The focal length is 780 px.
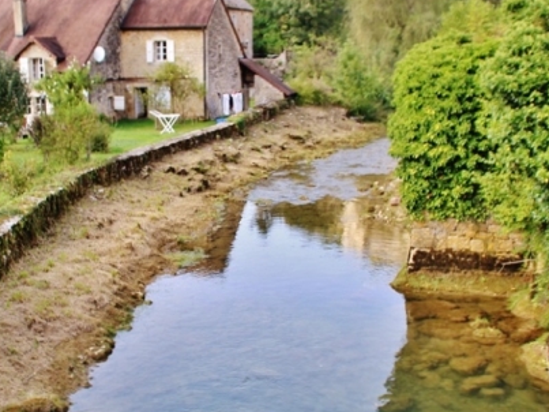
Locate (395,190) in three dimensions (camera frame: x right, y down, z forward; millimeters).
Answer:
(3989, -510, 25915)

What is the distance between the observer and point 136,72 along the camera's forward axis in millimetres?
38506

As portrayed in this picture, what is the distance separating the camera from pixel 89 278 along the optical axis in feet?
53.3

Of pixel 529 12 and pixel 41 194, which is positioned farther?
pixel 41 194

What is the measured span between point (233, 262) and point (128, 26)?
2221 centimetres

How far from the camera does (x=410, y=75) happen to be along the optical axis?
16.7m

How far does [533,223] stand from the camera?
46.4 feet

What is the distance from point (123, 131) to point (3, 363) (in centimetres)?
2322

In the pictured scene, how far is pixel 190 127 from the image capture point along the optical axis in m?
36.7

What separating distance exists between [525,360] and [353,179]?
56.0 ft

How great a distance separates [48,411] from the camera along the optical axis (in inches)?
444

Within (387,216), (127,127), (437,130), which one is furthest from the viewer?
(127,127)

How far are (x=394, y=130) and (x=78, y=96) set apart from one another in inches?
561

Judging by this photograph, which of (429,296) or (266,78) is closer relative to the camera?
(429,296)

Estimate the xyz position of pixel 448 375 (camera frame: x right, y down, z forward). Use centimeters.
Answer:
(293, 285, 1313)

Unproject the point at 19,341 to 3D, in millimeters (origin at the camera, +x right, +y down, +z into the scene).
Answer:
(-4284, 2278, 12968)

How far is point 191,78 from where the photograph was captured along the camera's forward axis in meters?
37.8

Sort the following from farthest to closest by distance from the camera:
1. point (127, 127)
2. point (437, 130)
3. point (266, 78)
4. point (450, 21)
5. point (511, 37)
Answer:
1. point (266, 78)
2. point (127, 127)
3. point (450, 21)
4. point (437, 130)
5. point (511, 37)

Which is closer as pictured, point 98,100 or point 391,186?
point 391,186

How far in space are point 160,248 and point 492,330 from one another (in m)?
8.94

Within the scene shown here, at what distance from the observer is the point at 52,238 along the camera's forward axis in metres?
17.9

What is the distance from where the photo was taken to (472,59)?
1594 centimetres

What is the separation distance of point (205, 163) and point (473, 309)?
15406mm
